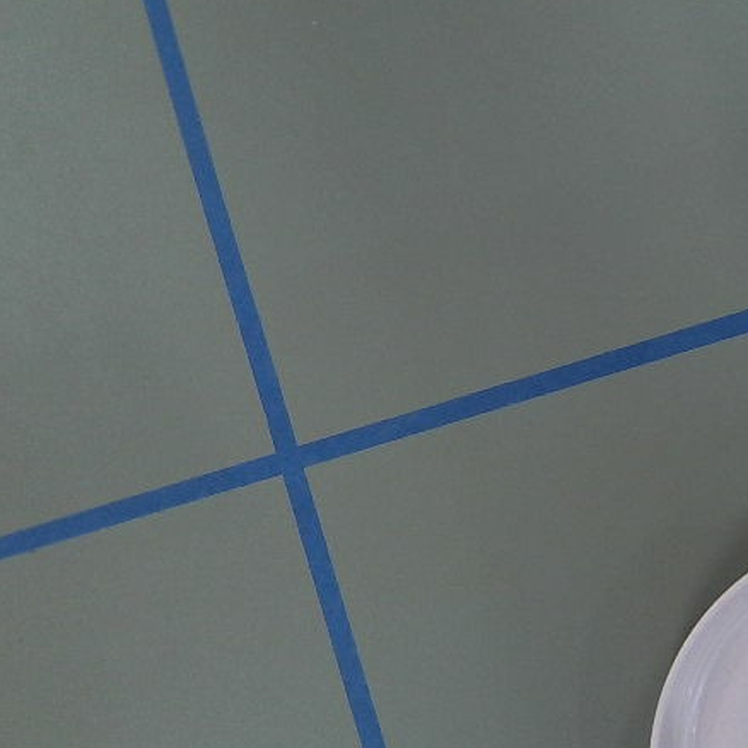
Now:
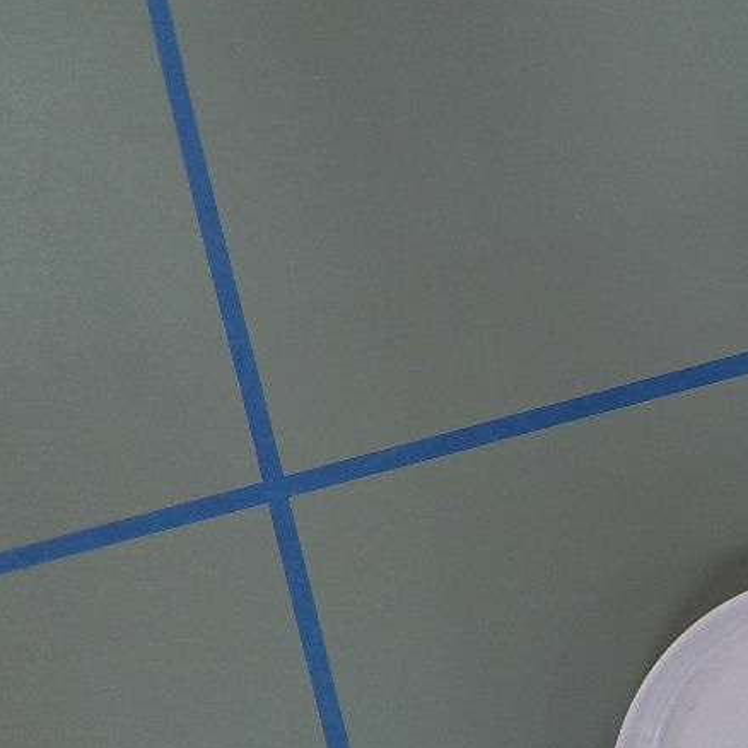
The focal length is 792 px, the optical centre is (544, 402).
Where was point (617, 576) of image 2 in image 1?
[649, 538]
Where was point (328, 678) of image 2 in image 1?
[353, 654]
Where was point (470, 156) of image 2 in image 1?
[480, 102]
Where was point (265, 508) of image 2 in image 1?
[280, 479]
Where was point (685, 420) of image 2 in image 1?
[715, 374]
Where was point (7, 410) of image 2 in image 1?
[4, 387]
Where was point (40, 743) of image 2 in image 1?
[55, 731]
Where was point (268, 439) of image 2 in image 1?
[280, 408]
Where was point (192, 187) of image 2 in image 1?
[187, 144]
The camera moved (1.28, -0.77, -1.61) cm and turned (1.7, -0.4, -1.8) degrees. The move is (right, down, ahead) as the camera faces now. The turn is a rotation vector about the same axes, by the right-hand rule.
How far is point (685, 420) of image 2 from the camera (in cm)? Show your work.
Match in image 1: (715, 374)
Lens distortion: small
With the camera's turn undone = (715, 374) rotated by (-1.7, 0.4, 1.8) degrees = (721, 403)
Parallax in x = 721 - 685 = 36 px
Pixels from centre = 721 - 544 = 177 px
Depth = (focal length * move right - pixels from centre * move ahead) / parallax = (792 * 1.28 - 177 * (-1.61)) / 36 = (1013.76 - (-284.97)) / 36 = 1298.73 / 36 = 36.1 cm
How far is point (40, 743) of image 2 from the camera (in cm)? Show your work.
Match in image 1: (55, 731)
Lens distortion: small
With the camera's turn undone = (55, 731) rotated by (-1.7, 0.4, 1.8) degrees = (46, 742)
Parallax in x = 46 - 40 = 6 px, too small to triangulate
Depth by eye ~ 36.5 cm
